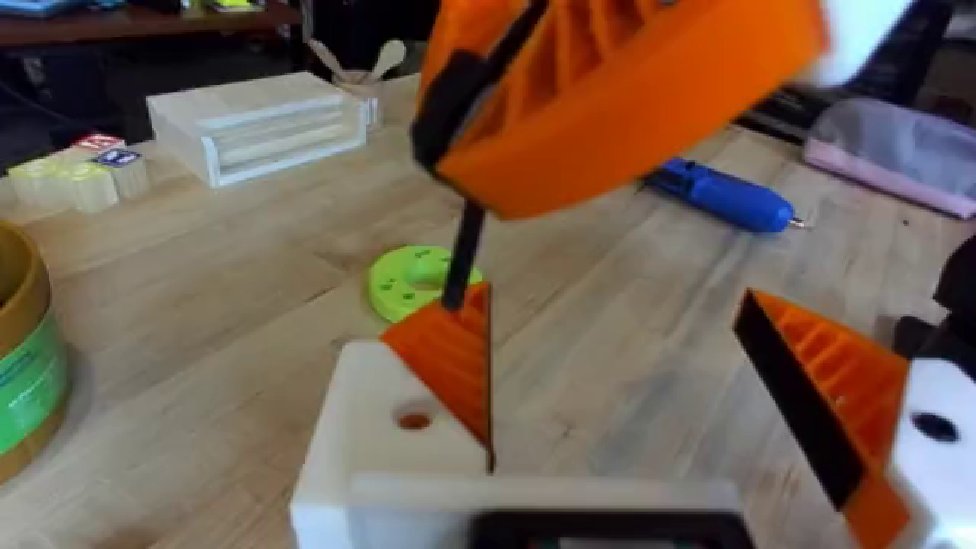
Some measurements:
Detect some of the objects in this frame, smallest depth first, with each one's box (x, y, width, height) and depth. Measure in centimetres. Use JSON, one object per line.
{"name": "green ring", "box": [368, 246, 115, 77], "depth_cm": 44.5}
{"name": "wooden letter block", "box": [9, 159, 54, 48], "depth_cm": 46.9}
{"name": "wooden letter block", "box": [59, 162, 60, 52], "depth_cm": 47.4}
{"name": "wooden letter block", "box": [93, 149, 58, 51], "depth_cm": 49.8}
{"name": "wooden letter block", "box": [70, 133, 55, 24], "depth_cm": 51.6}
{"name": "white wooden box", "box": [148, 72, 218, 116], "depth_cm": 54.6}
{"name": "blue glue gun", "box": [642, 159, 162, 74], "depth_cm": 59.4}
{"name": "wooden spoon", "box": [364, 40, 42, 44], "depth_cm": 65.6}
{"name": "small wooden cup", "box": [332, 70, 51, 63], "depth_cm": 66.7}

